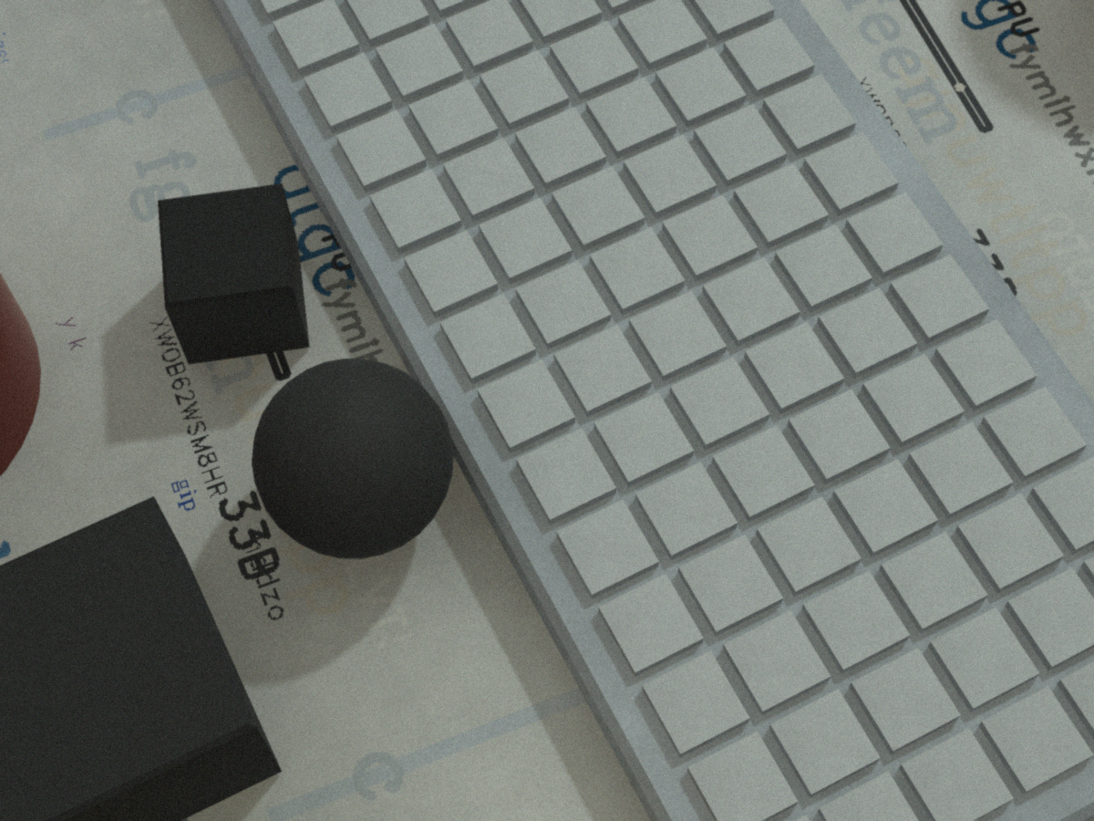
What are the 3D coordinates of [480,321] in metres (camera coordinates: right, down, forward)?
(-0.015, -0.020, 0.398)

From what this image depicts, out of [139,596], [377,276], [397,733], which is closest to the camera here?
[139,596]

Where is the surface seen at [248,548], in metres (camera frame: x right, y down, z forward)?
(-0.066, 0.031, 0.393)

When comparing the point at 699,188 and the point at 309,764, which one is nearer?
the point at 309,764

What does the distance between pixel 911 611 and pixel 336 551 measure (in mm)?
120

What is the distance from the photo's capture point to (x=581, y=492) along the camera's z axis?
380 millimetres

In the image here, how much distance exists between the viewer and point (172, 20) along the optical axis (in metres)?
0.458

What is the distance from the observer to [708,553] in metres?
0.373

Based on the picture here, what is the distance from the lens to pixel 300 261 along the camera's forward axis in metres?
0.425

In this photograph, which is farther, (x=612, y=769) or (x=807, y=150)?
(x=807, y=150)

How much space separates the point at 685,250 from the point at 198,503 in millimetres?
124

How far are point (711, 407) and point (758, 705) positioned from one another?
6.7 cm

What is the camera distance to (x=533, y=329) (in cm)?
40.1

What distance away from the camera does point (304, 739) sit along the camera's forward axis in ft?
1.227

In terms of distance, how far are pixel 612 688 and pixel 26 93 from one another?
0.216 meters

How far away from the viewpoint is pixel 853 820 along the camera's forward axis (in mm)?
348

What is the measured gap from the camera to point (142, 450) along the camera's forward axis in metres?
0.404
